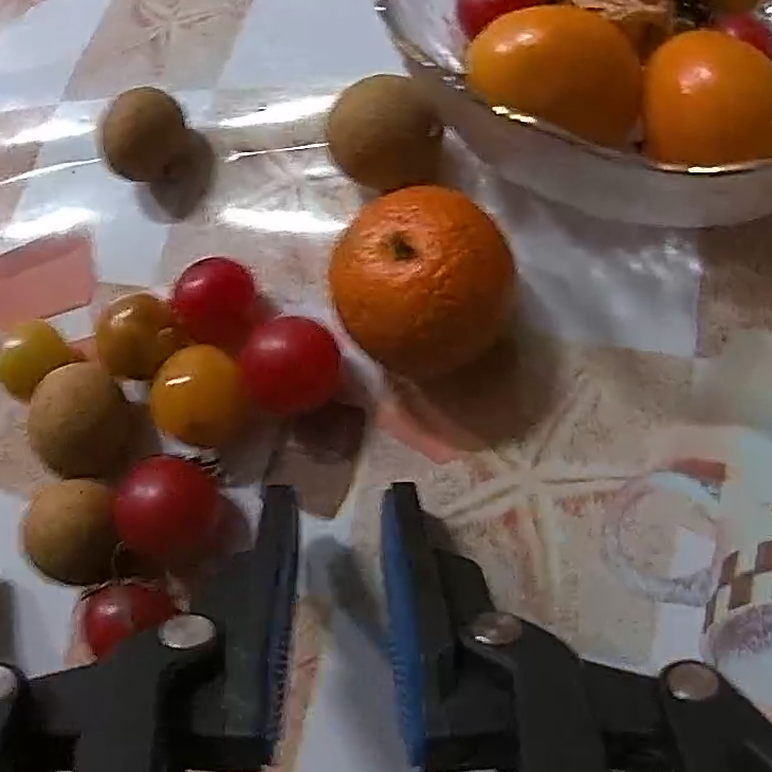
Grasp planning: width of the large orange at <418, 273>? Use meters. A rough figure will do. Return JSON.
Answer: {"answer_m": 0.03}
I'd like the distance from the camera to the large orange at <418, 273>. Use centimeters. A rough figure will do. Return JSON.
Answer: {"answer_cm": 11}
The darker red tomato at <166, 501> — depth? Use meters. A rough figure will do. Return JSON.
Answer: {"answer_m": 0.12}
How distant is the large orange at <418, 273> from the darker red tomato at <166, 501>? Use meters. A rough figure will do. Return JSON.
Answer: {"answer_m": 0.07}
